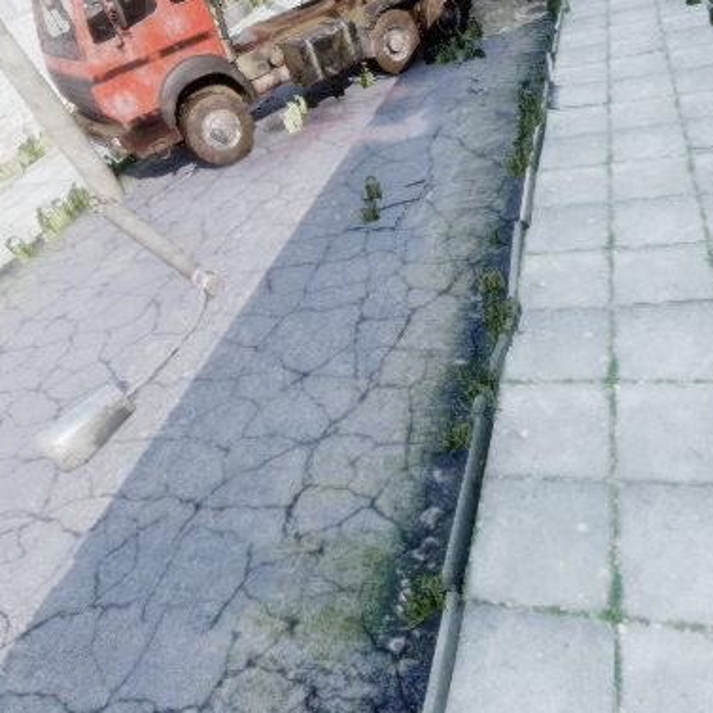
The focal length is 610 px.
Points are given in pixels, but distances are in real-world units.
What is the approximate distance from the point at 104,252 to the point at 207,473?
19.2ft

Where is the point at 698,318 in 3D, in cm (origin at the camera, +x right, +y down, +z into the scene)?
(318, -35, 522)

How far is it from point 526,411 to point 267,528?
7.73 feet

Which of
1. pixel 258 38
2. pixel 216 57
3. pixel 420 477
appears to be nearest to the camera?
pixel 420 477

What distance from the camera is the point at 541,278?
20.8ft

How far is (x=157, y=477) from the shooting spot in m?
6.10

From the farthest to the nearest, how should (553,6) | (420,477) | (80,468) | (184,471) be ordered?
(553,6)
(80,468)
(184,471)
(420,477)

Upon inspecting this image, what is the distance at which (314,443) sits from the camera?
573 cm

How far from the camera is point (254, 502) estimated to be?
5.48 meters

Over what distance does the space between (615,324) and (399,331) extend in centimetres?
222

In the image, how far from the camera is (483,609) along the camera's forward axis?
4.08 meters

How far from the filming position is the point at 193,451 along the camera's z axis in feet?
20.4

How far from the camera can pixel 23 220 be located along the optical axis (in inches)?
490

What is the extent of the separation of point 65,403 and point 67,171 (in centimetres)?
889

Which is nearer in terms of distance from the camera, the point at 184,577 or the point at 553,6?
the point at 184,577

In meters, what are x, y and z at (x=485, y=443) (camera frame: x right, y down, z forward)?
(1.08, 0.70, 4.96)

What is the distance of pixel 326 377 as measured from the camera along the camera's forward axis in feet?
20.8

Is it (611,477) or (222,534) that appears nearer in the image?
(611,477)

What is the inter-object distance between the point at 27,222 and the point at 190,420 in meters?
8.03

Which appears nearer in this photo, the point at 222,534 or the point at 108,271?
the point at 222,534

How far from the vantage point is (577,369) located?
17.3 ft

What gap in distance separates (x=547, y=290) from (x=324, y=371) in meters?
2.50

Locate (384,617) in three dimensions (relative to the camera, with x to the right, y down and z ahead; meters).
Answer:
(0.23, 1.76, 4.35)
